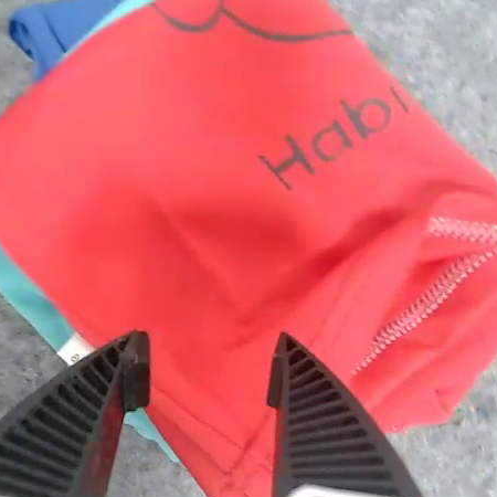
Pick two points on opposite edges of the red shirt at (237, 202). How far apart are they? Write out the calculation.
Physical span ≈ 17.8 cm
Edge pixels: (92, 34), (427, 423)
Span in the image = √((427 − 92)² + (423 − 34)²) = 513 px
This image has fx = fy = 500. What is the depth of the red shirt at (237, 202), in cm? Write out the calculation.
Depth = focal length × physical span / span in the image = 500 × 17.8 / 513 = 17.3 cm
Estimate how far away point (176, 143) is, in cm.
16.7
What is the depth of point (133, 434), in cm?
22.1
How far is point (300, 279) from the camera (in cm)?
17.2
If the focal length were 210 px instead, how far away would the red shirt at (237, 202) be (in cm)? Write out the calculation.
Depth = focal length × physical span / span in the image = 210 × 17.8 / 513 = 7.3 cm
